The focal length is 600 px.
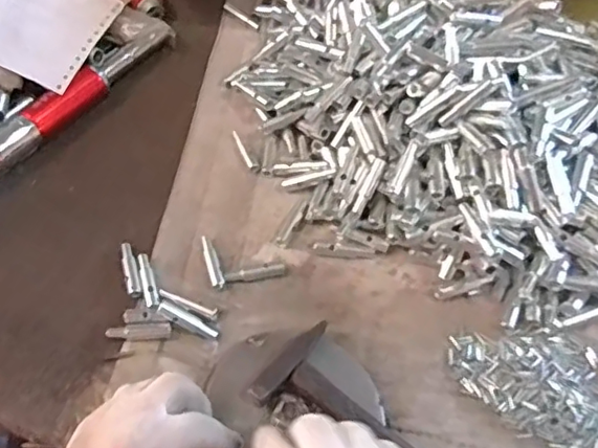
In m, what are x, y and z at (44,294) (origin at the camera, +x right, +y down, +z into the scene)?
(-0.214, 0.060, 0.477)

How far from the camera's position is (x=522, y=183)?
501 millimetres

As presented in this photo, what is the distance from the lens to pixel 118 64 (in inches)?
23.55

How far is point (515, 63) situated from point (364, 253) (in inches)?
8.42

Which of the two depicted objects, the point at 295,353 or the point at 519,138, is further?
the point at 519,138

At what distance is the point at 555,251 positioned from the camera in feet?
1.65

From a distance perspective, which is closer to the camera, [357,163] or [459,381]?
[459,381]

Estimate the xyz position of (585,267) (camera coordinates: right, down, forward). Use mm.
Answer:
(222, 33, 519)

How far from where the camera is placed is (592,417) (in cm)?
46.7

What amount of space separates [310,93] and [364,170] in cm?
8.9

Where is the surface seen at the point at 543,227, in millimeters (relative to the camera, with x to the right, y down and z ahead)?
(187, 2, 507)

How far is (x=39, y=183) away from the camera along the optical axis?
53.8 centimetres

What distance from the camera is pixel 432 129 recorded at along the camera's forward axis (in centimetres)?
53.1

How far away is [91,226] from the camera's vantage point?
0.52 meters

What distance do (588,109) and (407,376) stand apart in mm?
283

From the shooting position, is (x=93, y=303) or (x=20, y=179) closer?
(x=93, y=303)

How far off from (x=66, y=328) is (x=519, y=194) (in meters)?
0.38

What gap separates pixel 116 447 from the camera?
0.36 meters

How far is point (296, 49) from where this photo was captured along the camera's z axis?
594 mm

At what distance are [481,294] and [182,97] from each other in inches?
13.27

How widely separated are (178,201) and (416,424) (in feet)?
0.88
